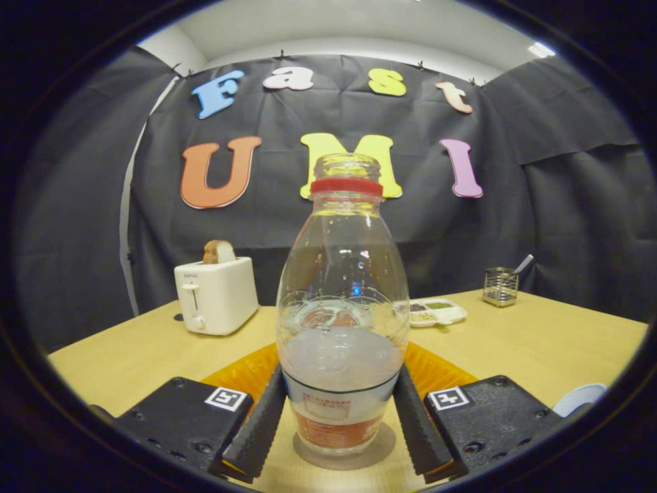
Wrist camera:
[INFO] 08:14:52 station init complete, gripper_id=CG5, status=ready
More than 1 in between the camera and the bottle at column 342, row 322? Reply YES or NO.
YES
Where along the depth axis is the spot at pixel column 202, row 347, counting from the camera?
12.3 in
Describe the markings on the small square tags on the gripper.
Black and white blocky marker patterns
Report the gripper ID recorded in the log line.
The gripper ID is CG5.
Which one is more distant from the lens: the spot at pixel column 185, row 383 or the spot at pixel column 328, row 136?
The spot at pixel column 328, row 136
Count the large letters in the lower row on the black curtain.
There are three letters in the lower row.
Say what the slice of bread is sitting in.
The bread is sitting in the white toaster.
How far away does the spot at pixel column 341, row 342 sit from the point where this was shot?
3.1 in
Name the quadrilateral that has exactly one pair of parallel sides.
A trapezoid (trapezium)
